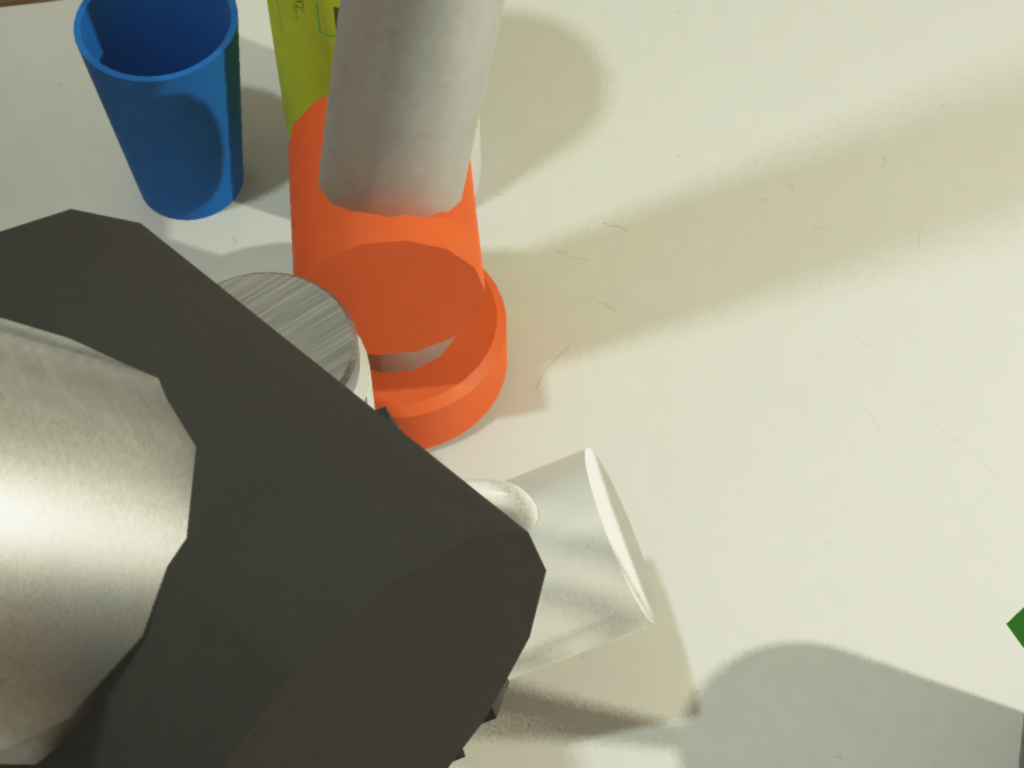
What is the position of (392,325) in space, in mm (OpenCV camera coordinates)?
(-47, -23, 750)

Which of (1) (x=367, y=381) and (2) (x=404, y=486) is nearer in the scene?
(2) (x=404, y=486)

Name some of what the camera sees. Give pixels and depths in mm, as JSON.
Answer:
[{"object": "cup", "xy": [173, 111], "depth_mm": 816}]

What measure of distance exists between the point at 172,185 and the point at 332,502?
1.737 feet

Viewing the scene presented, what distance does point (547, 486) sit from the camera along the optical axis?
0.67 metres

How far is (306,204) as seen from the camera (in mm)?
735

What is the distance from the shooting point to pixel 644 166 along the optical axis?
90.5 centimetres

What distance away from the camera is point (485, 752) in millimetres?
740

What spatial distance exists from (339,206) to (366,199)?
17 mm

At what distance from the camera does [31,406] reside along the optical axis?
0.33 metres

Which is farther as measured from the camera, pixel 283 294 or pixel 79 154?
pixel 79 154

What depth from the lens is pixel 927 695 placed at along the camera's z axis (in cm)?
75.2

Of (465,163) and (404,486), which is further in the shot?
(465,163)

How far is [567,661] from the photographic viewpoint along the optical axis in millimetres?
761

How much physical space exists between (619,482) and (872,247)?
0.17 metres

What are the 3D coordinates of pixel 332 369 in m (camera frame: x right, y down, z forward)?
(-0.064, -0.005, 0.677)

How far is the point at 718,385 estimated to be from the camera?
83.5 centimetres

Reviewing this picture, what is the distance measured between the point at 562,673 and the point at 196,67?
29.3cm
